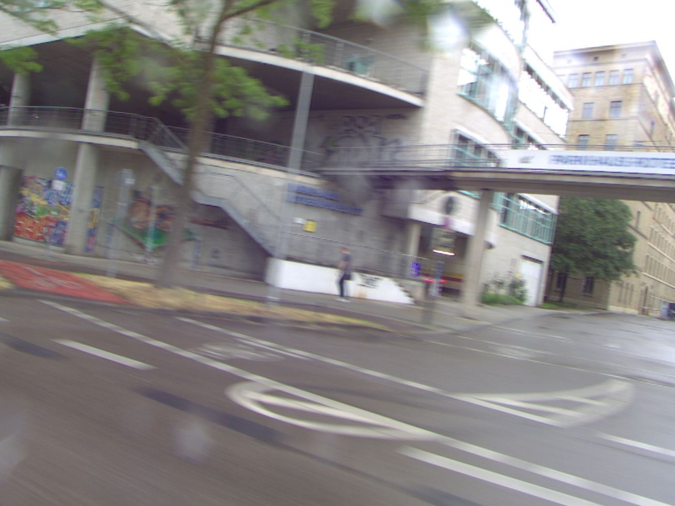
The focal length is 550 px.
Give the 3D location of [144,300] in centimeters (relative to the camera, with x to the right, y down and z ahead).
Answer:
(-421, 100, 1174)

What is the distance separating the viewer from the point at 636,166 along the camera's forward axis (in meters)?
17.1

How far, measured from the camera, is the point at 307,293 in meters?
20.7

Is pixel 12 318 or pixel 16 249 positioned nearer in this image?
pixel 12 318

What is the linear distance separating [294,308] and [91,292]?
4939 mm

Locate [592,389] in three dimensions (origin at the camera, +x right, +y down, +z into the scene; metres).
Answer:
(4.35, 2.25, 9.58)

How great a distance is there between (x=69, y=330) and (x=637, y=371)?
12.0 m

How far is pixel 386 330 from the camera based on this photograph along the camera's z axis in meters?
13.6

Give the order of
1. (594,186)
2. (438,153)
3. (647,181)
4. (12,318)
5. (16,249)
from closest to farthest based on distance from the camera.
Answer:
1. (12,318)
2. (647,181)
3. (594,186)
4. (16,249)
5. (438,153)

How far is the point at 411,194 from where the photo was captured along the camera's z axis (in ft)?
80.4

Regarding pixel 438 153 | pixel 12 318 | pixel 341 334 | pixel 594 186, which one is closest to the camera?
pixel 12 318

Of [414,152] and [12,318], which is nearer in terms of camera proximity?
[12,318]

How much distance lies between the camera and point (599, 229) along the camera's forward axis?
1952 inches

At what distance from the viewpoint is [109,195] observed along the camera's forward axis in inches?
923

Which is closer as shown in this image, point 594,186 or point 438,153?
point 594,186

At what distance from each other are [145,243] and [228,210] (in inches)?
166

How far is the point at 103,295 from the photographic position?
11869 mm

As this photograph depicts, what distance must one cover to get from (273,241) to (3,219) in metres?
13.9

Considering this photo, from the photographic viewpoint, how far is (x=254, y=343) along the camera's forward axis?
927 centimetres

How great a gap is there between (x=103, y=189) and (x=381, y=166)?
1248 cm

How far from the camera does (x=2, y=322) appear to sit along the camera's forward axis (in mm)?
7790

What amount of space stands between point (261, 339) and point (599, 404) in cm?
545

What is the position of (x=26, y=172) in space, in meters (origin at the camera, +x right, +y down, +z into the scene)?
(-15.25, -3.81, 26.24)
